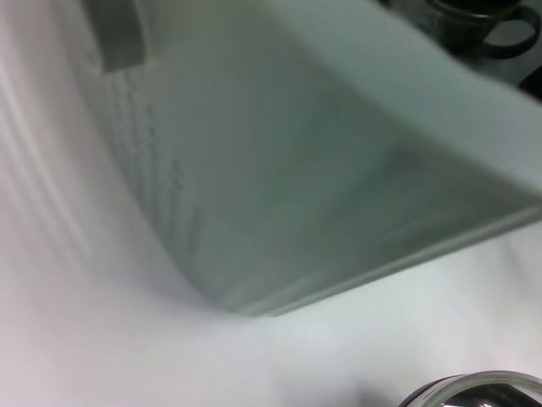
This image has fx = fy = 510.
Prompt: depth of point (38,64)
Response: 23.9cm

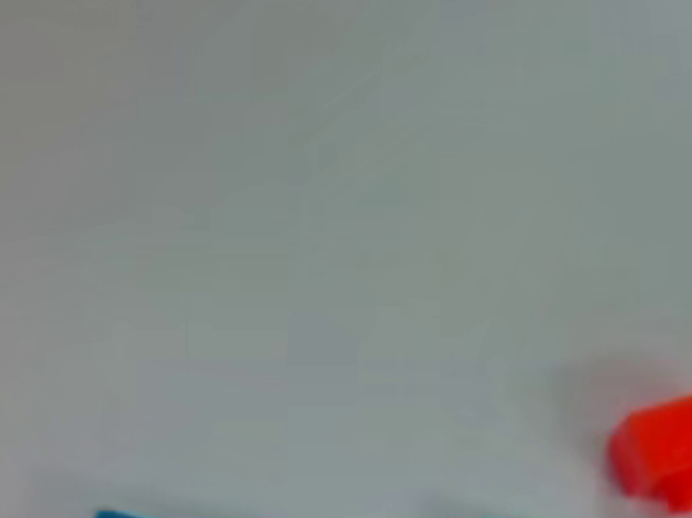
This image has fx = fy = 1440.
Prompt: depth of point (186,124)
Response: 21.8cm

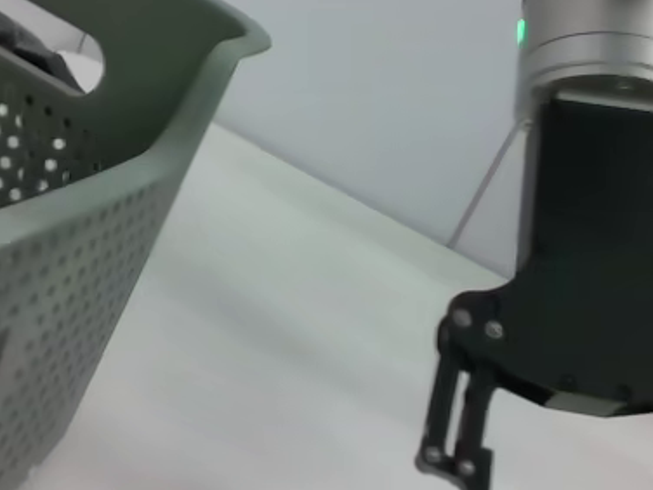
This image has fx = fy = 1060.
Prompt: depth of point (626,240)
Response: 34.0cm

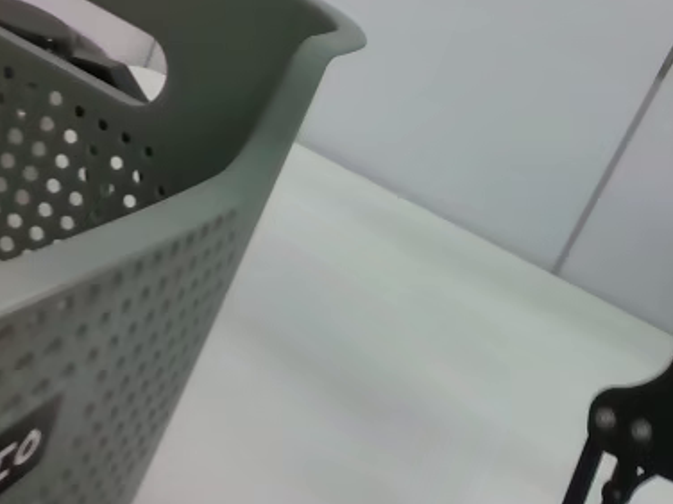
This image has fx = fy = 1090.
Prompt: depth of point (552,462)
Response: 55.9cm

